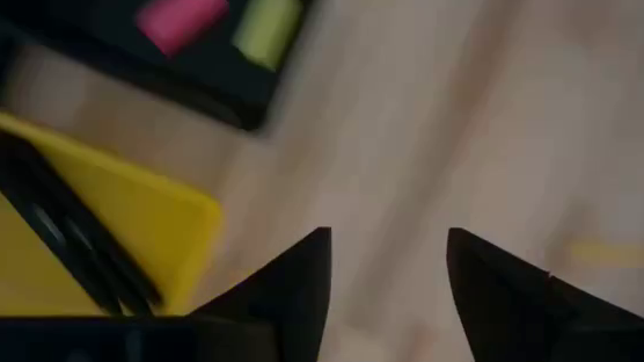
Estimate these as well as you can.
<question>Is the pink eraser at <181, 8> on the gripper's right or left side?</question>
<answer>Left, that's it.</answer>
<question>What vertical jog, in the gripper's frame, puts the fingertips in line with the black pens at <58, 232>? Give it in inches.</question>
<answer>Move 1.7 in down.</answer>
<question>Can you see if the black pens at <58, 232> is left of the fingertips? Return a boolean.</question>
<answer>True</answer>
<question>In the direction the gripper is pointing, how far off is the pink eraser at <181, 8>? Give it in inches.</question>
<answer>Roughly 5.5 in ahead of the tips.</answer>
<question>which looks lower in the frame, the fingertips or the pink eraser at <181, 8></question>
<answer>The fingertips are lower in the frame.</answer>
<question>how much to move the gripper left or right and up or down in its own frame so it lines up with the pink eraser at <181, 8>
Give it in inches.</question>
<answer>Go 4.5 in left and 3.0 in up.</answer>
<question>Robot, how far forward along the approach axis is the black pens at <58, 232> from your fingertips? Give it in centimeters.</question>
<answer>Close to 9.1 cm.</answer>
